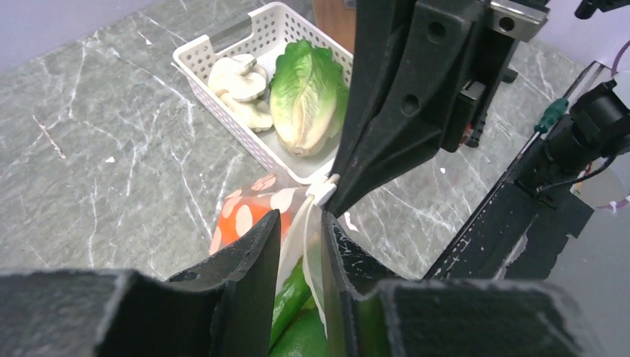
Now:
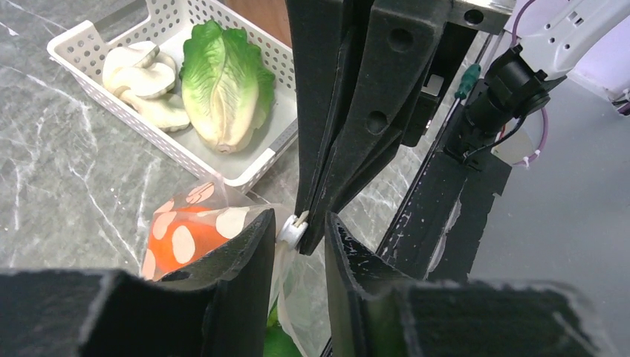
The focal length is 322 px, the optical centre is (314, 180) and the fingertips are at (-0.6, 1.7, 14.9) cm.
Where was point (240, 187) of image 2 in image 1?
[306, 186]
